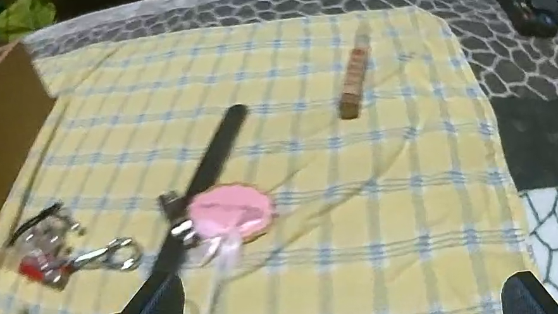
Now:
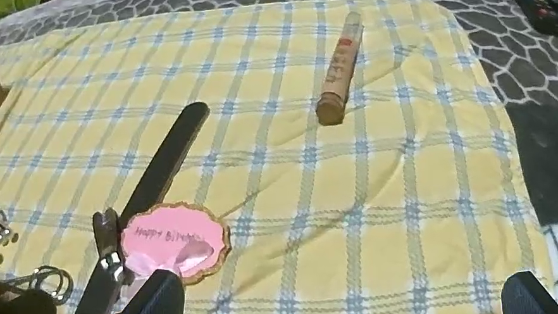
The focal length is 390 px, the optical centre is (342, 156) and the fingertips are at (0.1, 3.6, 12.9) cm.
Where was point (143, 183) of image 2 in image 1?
[201, 169]
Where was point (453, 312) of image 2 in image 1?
[449, 252]
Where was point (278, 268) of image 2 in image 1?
[316, 225]
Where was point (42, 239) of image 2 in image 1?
[112, 220]
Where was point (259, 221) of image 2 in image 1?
[298, 193]
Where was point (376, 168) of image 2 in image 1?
[387, 150]
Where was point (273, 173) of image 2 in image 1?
[307, 157]
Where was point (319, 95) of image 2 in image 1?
[339, 95]
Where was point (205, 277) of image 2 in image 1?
[260, 236]
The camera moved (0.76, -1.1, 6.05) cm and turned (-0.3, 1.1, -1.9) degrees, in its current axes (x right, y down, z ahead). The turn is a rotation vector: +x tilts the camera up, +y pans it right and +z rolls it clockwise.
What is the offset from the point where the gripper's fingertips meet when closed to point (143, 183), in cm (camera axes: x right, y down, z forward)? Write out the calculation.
Same point in image 1: (201, 169)
Lens distortion: too large to triangulate
Depth by eye ≈ 20.4 cm
Right of the camera ≈ -11.5 cm
Down from the camera ≈ 1.5 cm
From the fingertips = (right, down, depth) − fingertips = (-11.5, 1.5, 20.4) − (0.1, 3.6, 12.9) = (-11.6, -2.1, 7.5) cm
Would the fingertips close on that exact spot? no
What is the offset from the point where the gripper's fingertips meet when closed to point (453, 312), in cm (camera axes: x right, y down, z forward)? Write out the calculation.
Same point in image 1: (449, 252)
Lens distortion: too large to triangulate
Depth by eye ≈ 15.3 cm
Right of the camera ≈ 4.7 cm
Down from the camera ≈ 6.7 cm
From the fingertips = (right, down, depth) − fingertips = (4.7, 6.7, 15.3) − (0.1, 3.6, 12.9) = (4.6, 3.1, 2.4) cm
Would the fingertips close on that exact spot? no
